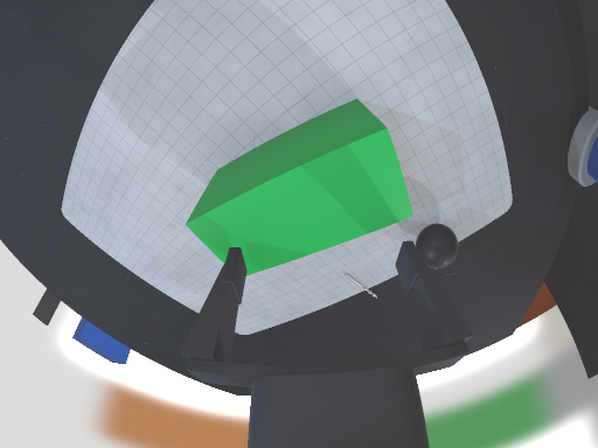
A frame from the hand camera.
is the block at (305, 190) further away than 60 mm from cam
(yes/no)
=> Yes
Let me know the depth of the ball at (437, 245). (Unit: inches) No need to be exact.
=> 7 in
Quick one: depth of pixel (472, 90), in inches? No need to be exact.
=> 5 in
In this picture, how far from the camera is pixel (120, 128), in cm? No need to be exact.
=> 15 cm
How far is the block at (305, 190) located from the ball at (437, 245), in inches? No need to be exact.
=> 5 in
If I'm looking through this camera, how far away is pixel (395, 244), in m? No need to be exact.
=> 0.22 m
